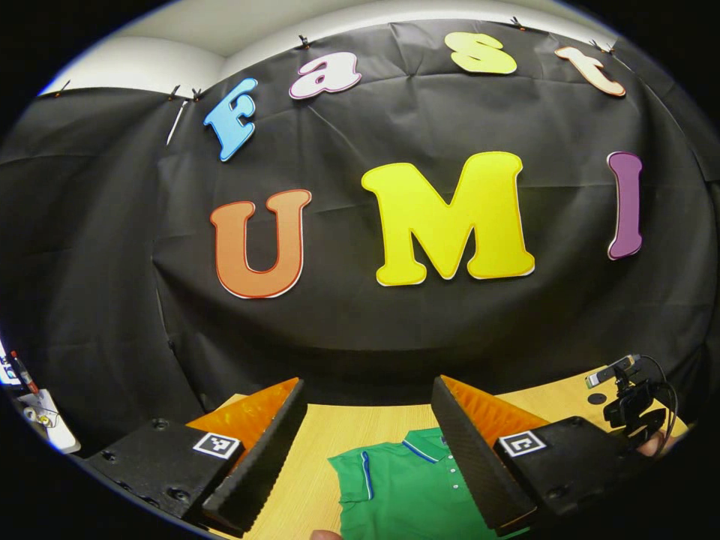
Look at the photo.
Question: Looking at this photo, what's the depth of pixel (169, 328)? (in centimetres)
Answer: It's 55.6 centimetres away.

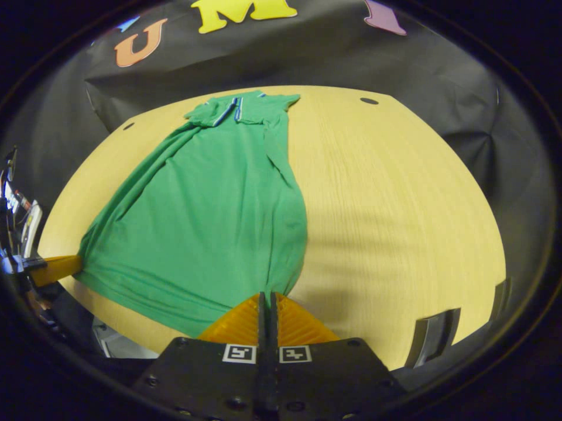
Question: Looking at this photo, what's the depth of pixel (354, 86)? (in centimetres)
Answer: It's 47.9 centimetres away.

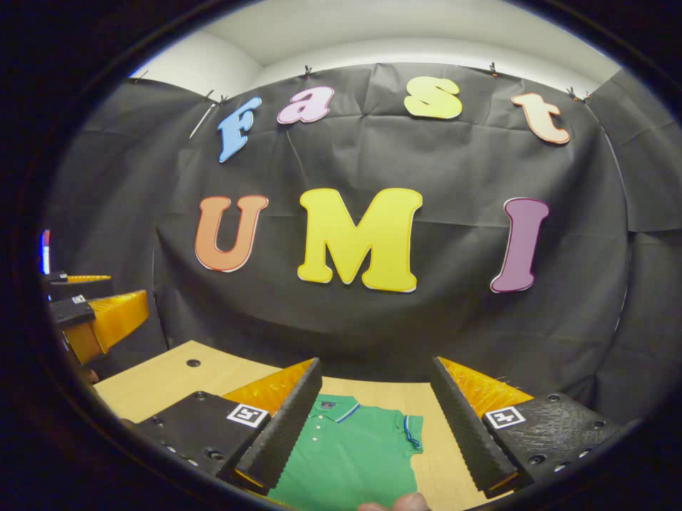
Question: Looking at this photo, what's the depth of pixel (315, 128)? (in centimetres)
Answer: It's 69.6 centimetres away.

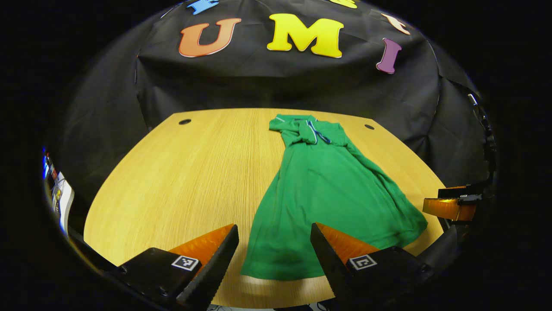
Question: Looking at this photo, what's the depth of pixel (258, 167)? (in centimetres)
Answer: It's 27.4 centimetres away.

